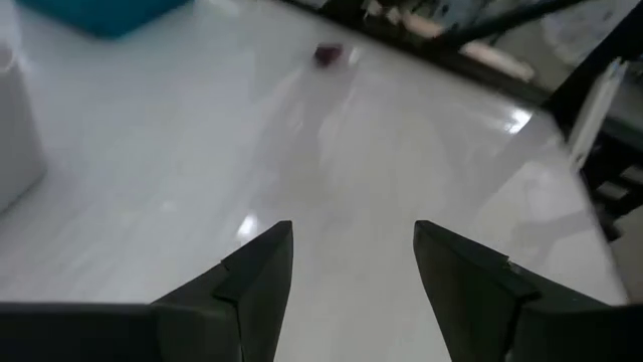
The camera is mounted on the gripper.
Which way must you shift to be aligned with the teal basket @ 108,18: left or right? left
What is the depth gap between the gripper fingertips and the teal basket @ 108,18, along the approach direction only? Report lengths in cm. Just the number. 24.6
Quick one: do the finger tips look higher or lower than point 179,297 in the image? higher
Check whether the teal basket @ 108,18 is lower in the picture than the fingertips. no
